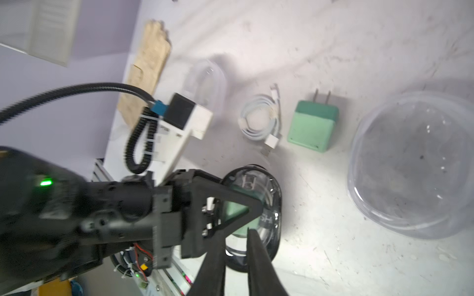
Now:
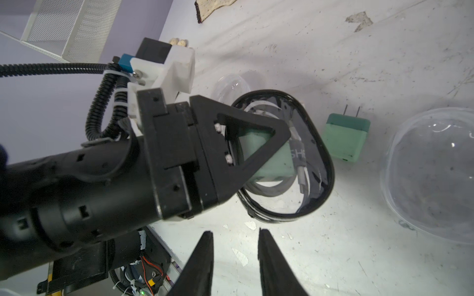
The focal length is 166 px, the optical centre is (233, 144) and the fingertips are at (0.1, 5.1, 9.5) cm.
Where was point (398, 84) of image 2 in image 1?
[374, 63]
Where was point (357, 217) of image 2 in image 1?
[325, 207]
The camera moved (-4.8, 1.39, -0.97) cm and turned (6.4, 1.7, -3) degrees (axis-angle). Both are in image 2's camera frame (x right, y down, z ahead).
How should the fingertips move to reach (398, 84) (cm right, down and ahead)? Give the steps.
In image 1: (374, 63)
Lens distortion: small
Without the rotation = (374, 63) rotated by (-6.4, -1.7, 3) degrees = (363, 93)
Disparity in x = 363 − 398 = -35 px
Pixels from centre = 363 − 233 = 130 px
Depth = (focal length × move right − pixels from centre × move ahead) ÷ disparity = (166 × (-4.8) − 130 × (-0.97)) ÷ (-35) = (-796.8 − (-126.1)) ÷ (-35) = -670.7 ÷ (-35) = 19.2 cm
Right of the camera ≈ 19.1 cm
Down from the camera ≈ -6.5 cm
From the fingertips = (right, down, depth) − fingertips = (19.1, -6.5, 19.2) − (0.1, 5.1, 9.5) = (19.0, -11.6, 9.7) cm
Would the fingertips close on that exact spot? no
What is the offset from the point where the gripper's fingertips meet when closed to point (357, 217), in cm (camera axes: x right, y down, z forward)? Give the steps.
In image 1: (325, 207)
Lens distortion: small
Without the rotation = (325, 207) rotated by (-6.4, -1.7, 3) degrees = (319, 233)
Disparity in x = 319 − 357 = -38 px
Pixels from centre = 319 − 233 = 86 px
Depth = (focal length × move right − pixels from centre × move ahead) ÷ disparity = (166 × (-4.8) − 86 × (-0.97)) ÷ (-38) = (-796.8 − (-83.42)) ÷ (-38) = -713.38 ÷ (-38) = 18.8 cm
Right of the camera ≈ 14.0 cm
Down from the camera ≈ 7.7 cm
From the fingertips = (right, down, depth) − fingertips = (14.0, 7.7, 18.8) − (0.1, 5.1, 9.5) = (13.9, 2.6, 9.3) cm
Would the fingertips close on that exact spot? no
